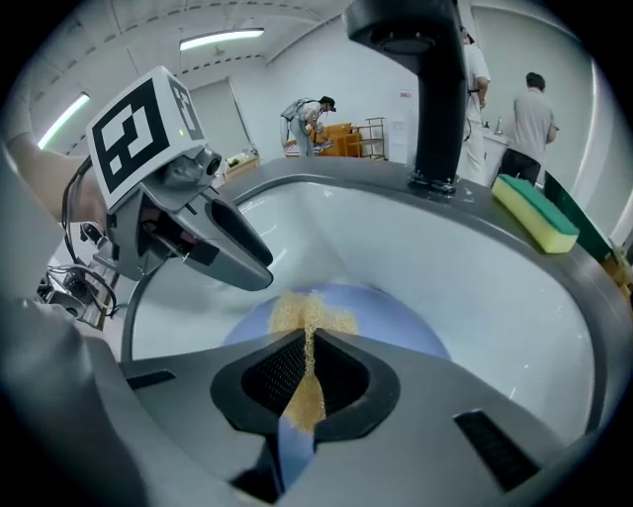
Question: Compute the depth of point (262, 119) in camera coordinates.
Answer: 2541 millimetres.

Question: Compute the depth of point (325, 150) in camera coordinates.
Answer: 2203 millimetres.

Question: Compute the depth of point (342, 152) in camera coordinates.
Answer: 2028 millimetres.

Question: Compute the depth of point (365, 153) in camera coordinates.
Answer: 2142 millimetres.

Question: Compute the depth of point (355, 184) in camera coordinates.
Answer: 170 millimetres.

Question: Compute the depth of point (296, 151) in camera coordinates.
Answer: 2650 millimetres.

